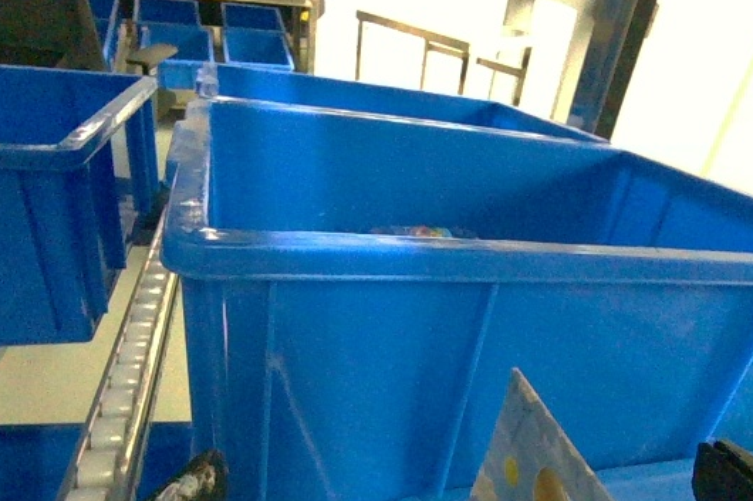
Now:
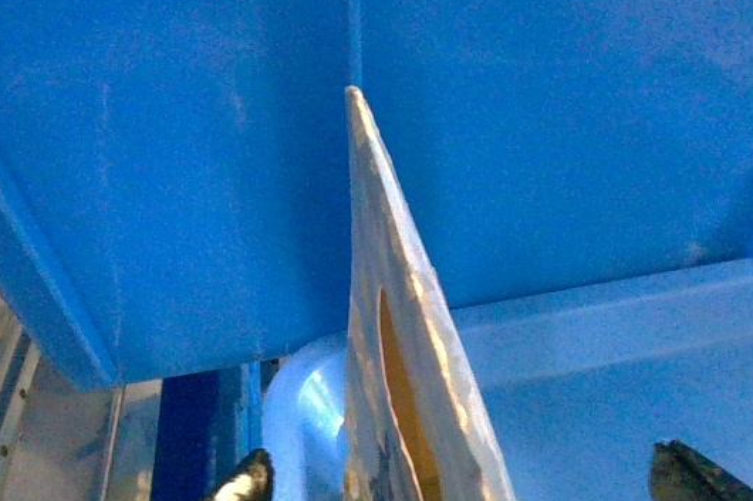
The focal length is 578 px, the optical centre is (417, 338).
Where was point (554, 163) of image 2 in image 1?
[579, 389]
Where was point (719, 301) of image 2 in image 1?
[680, 487]
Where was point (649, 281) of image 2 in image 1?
[633, 470]
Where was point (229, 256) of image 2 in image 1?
[373, 434]
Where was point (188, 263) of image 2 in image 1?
[346, 436]
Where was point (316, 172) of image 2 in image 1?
[443, 386]
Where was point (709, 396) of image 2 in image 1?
out of view
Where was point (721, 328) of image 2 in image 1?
out of view
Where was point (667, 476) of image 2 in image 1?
on the gripper
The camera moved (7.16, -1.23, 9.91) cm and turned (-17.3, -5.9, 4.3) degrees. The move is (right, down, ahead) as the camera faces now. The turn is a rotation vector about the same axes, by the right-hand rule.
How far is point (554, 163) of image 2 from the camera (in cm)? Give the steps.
Same point in image 1: (579, 389)
Lens distortion: small
Without the rotation = (579, 389) rotated by (17.3, 5.9, -4.3) degrees = (647, 195)
Shift in x = 647 - 554 = 93 px
Pixels from centre = 647 - 417 = 230 px
Depth = (focal length * move right - pixels from centre * move ahead) / shift = (578 * 7.16 - 230 * 9.91) / 93 = (4138.48 - 2279.3) / 93 = 1859.18 / 93 = 20.0 cm
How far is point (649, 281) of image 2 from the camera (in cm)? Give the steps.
Same point in image 1: (633, 470)
Lens distortion: small
Without the rotation = (633, 470) rotated by (17.3, 5.9, -4.3) degrees = (702, 276)
Shift in x = 702 - 649 = 53 px
Pixels from centre = 702 - 417 = 285 px
Depth = (focal length * move right - pixels from centre * move ahead) / shift = (578 * 7.16 - 285 * 9.91) / 53 = (4138.48 - 2824.35) / 53 = 1314.13 / 53 = 24.8 cm
